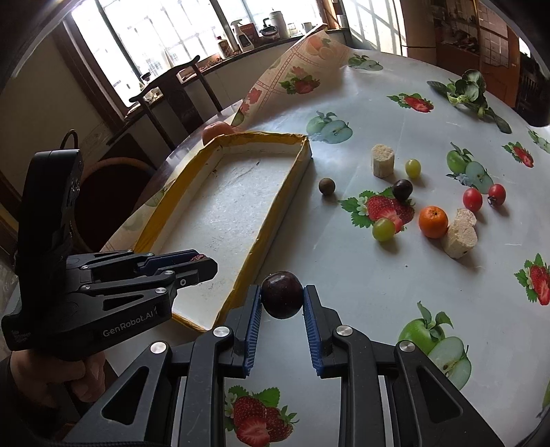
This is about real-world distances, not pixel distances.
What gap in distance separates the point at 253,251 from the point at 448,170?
292 mm

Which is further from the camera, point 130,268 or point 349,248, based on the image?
point 349,248

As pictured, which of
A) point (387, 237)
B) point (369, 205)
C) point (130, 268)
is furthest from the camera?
point (369, 205)

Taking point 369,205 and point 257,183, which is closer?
point 369,205

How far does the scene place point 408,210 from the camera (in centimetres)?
22.1

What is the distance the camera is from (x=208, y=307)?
221 mm

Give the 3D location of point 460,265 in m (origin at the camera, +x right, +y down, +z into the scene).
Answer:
(0.192, 0.031, 0.163)

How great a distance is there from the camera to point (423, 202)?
22.0 centimetres

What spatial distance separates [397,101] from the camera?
29.6 cm

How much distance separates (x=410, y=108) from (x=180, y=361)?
45.0 cm

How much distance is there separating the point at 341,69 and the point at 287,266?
1.569 ft

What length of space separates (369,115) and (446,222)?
0.796 feet

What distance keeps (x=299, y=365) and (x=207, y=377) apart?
14.1cm

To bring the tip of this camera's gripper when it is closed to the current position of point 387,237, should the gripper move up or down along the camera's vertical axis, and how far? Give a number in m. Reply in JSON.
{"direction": "up", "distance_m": 0.036}

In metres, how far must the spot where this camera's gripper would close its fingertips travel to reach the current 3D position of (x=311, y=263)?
0.098

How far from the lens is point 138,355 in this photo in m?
0.220

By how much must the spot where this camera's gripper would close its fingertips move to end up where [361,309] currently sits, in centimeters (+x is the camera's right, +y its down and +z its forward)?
(7.4, 3.1, 5.0)

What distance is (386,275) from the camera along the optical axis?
18.9cm

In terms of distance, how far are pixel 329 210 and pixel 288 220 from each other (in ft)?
0.169

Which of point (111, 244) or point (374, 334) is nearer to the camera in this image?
point (374, 334)

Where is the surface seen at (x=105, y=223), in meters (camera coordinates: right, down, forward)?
(-1.204, -0.088, 1.075)

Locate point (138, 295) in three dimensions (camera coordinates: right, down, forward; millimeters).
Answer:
(-82, 34, 98)

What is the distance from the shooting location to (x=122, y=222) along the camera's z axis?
45.78 inches

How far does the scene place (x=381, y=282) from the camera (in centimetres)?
18.7

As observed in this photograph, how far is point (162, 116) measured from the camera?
0.925 metres

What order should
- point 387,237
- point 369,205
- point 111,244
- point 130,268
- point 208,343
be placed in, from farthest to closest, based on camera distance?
point 111,244 → point 369,205 → point 387,237 → point 130,268 → point 208,343

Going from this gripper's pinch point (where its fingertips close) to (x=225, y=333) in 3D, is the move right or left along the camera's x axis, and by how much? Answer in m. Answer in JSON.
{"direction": "left", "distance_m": 0.023}
